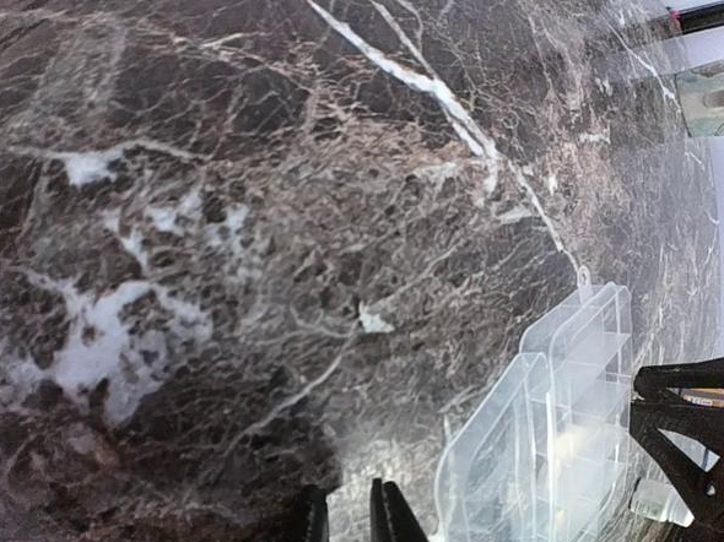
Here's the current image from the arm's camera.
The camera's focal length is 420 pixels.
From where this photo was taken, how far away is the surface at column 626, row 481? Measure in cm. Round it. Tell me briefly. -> Depth: 23 centimeters.
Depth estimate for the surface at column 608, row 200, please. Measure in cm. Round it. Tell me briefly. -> Maybe 19 centimeters.
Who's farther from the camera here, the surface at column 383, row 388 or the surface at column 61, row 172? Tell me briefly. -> The surface at column 383, row 388 is further.
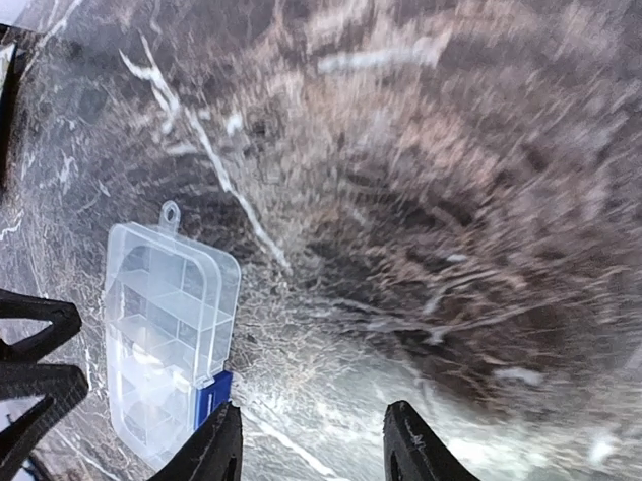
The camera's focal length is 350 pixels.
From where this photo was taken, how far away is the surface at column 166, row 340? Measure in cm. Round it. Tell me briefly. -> Depth: 14 centimeters.
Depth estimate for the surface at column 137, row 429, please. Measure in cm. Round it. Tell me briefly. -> Maybe 16 centimeters.
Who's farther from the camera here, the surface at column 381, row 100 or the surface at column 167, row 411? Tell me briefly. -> The surface at column 167, row 411 is further.
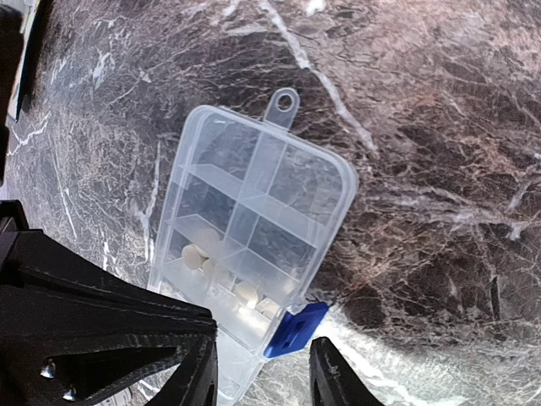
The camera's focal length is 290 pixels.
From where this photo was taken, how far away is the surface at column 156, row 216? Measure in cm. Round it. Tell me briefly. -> Depth: 15 centimeters.
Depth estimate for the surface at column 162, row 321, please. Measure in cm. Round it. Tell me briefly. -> Maybe 9 centimeters.
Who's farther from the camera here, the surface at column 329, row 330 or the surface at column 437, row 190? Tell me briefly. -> The surface at column 329, row 330 is further.
